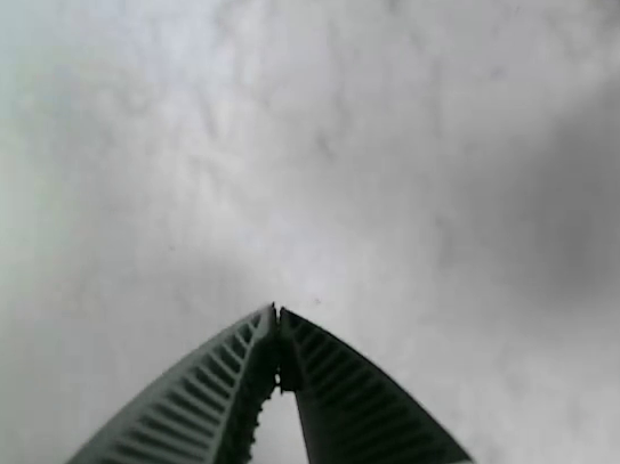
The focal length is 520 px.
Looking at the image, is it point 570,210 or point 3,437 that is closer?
point 570,210

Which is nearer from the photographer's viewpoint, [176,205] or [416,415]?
[416,415]

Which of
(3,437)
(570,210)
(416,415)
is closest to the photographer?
(416,415)

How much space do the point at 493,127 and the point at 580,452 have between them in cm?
8.7

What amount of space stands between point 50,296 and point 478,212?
0.415 feet

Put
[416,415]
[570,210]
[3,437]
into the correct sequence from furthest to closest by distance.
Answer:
[3,437] > [570,210] > [416,415]

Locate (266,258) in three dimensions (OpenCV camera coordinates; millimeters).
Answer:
(-12, 7, 147)

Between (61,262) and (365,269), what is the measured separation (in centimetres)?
9.1

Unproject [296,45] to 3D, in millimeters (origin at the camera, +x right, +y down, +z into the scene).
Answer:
(-4, -53, 146)

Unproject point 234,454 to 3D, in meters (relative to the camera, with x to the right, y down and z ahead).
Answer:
(-0.013, 0.038, 0.090)

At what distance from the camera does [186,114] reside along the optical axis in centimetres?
15.1

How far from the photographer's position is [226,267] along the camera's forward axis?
0.487 feet

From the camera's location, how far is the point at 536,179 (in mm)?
138

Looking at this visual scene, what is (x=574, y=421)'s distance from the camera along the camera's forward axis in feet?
0.45

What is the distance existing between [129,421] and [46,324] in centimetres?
8.2

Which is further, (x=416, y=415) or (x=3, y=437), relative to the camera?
(x=3, y=437)

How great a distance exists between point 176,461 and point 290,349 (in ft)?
0.12

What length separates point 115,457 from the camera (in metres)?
0.08

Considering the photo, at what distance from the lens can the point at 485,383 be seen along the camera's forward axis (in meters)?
0.14

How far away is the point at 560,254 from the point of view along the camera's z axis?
0.14 metres

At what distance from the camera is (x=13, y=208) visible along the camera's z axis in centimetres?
15.8

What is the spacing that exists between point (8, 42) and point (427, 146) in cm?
13.2

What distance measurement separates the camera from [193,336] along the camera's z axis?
0.15 meters
